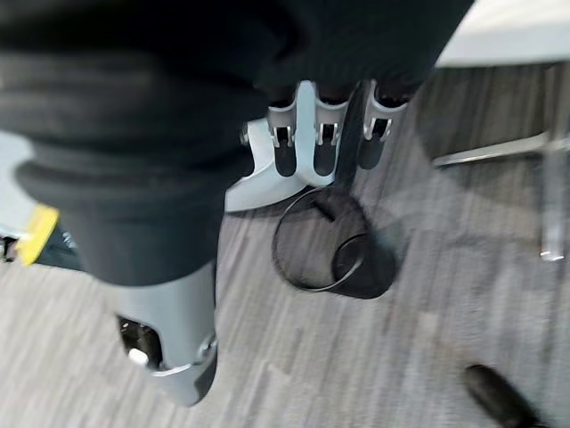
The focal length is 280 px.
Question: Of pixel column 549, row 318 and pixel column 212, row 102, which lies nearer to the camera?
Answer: Pixel column 212, row 102, I think.

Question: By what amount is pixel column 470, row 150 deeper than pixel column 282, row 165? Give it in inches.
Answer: by 19.0 inches

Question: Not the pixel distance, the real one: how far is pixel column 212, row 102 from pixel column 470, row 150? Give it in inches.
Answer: It comes to 31.8 inches.

